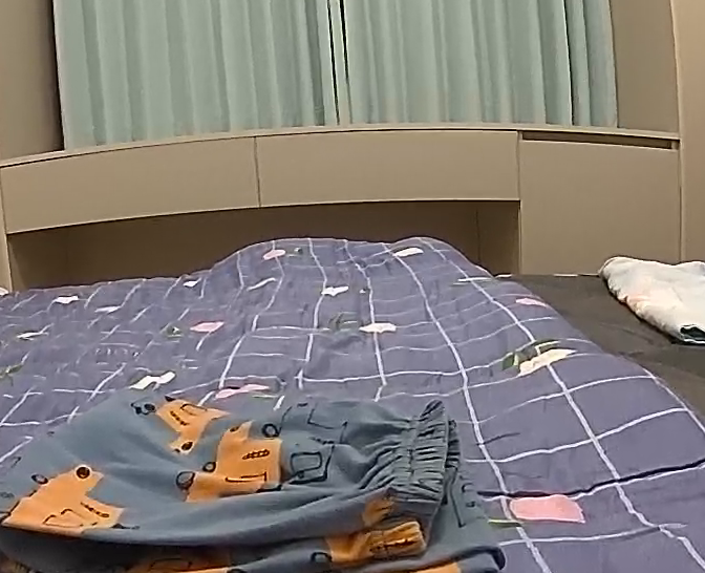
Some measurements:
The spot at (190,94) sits 241 cm from the camera.
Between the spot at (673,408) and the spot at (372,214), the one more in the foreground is the spot at (673,408).
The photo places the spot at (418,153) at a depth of 200 cm.
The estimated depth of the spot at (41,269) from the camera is 210 cm.
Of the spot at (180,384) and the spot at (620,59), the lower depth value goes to the spot at (180,384).
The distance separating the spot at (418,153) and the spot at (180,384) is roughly 146 cm.
